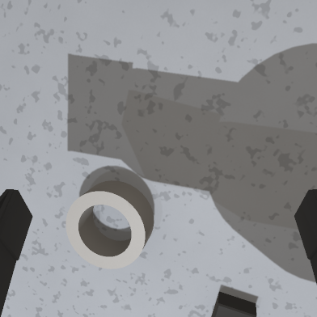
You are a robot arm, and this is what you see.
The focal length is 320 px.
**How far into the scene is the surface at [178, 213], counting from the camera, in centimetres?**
19 cm

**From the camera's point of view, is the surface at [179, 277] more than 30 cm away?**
no

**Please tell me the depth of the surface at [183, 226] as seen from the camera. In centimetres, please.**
19 cm

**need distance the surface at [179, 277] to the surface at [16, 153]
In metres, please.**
0.13 m

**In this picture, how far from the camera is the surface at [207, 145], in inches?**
7 in

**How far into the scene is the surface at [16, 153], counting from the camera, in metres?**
0.21 m

